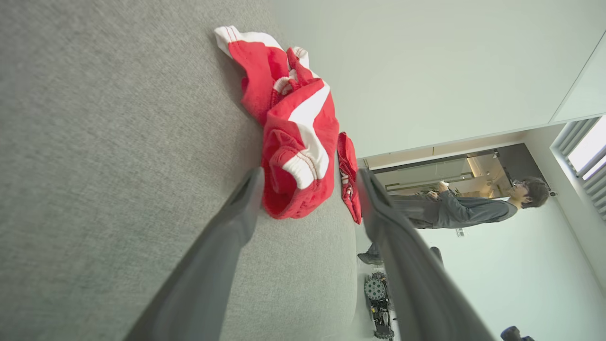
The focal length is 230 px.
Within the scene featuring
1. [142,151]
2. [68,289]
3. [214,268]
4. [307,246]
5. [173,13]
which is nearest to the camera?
[214,268]

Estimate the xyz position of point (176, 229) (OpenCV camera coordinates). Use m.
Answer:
(-0.077, 0.041, 0.138)

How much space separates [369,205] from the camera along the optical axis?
8.7 cm

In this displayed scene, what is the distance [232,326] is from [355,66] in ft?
2.70

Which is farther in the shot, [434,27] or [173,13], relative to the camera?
[434,27]

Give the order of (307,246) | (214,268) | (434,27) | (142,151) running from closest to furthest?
(214,268)
(142,151)
(307,246)
(434,27)

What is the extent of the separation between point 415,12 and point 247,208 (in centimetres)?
80.4

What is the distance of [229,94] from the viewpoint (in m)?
0.19

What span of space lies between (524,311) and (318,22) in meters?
3.47

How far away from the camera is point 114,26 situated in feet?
0.37

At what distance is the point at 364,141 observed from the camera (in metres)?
1.17

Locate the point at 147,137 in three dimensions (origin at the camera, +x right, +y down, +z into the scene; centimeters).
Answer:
(-8.7, -1.4, 12.6)

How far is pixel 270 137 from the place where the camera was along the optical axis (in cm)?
18.3

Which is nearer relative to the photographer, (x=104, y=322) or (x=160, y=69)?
(x=104, y=322)

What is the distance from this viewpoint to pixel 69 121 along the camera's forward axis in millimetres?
95

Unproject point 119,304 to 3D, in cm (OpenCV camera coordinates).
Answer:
(-9.1, 7.0, 10.8)

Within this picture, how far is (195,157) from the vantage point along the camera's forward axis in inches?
6.05

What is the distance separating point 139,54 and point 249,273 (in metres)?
0.18

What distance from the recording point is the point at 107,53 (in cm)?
11.0

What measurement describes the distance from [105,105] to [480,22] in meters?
0.91

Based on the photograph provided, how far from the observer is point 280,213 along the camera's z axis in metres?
0.18

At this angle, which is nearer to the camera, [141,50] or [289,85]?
[141,50]

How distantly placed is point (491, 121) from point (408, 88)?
1.509ft
